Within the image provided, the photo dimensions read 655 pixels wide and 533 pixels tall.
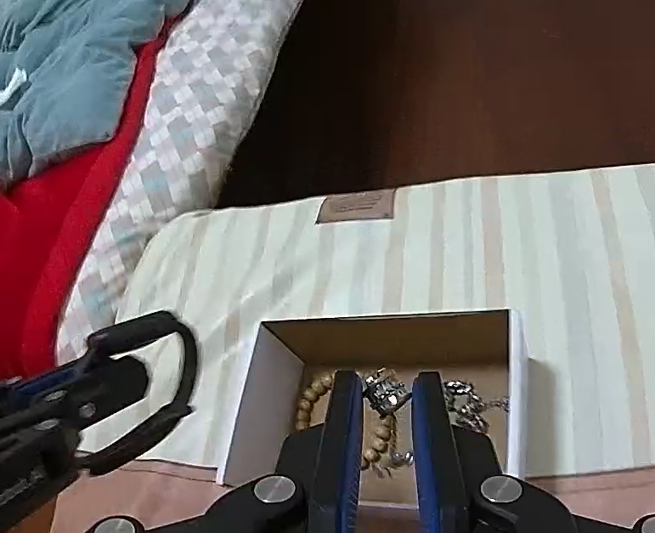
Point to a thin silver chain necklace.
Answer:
(384, 393)

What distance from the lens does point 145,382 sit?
0.670 feet

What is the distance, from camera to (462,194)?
45.1cm

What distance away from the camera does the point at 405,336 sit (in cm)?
34.7

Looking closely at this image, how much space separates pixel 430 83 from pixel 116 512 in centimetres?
121.7

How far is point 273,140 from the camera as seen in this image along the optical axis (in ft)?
4.609

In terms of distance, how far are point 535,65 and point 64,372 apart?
4.268 feet

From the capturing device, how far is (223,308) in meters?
0.489

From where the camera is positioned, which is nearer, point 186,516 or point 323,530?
point 323,530

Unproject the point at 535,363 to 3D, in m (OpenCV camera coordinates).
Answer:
(0.144, 0.069, 0.342)

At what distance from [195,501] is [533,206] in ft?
1.215

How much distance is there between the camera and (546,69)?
116.1cm

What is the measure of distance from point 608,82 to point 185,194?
99.3cm

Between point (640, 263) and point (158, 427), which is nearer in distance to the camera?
point (158, 427)

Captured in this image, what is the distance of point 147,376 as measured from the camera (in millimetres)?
205

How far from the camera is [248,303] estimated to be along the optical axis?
1.555 ft

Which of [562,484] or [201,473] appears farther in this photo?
[201,473]

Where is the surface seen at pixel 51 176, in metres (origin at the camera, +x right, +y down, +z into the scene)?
(-0.433, -0.135, 0.728)
